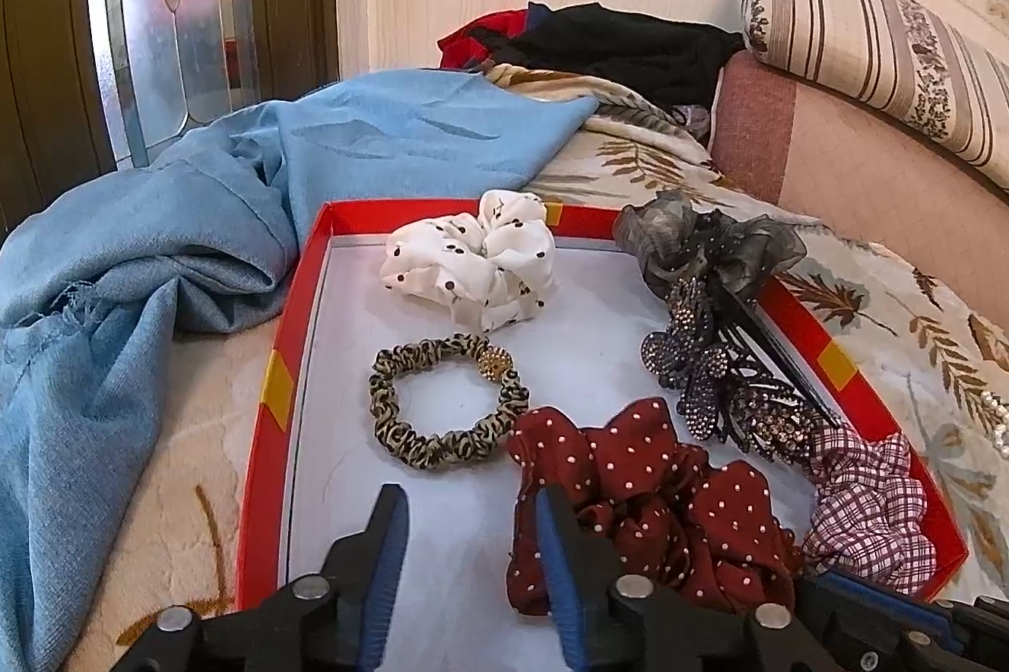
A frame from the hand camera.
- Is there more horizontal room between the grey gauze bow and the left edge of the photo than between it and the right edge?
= yes
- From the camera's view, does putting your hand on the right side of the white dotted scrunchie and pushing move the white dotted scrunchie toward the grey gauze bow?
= no
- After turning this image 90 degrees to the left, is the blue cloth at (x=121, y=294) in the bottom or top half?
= bottom
